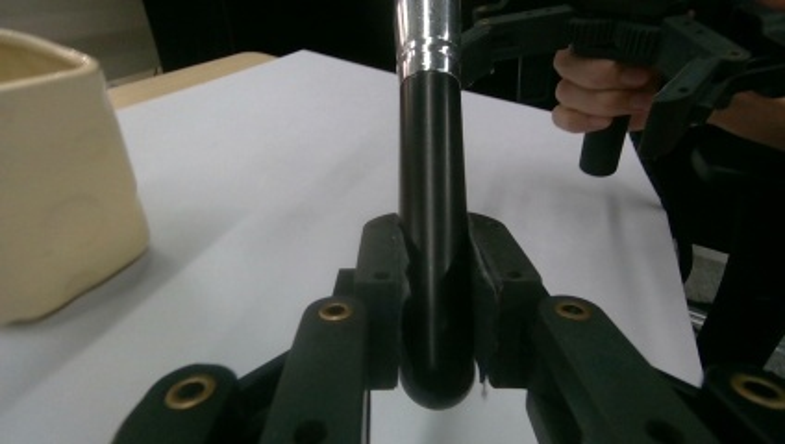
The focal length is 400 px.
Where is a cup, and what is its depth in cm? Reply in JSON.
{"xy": [74, 235], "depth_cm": 18.5}
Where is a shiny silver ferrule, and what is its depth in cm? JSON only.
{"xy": [423, 23], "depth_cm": 9.1}
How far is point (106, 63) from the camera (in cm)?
143.4
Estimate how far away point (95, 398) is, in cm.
16.7
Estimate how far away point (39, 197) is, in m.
0.165
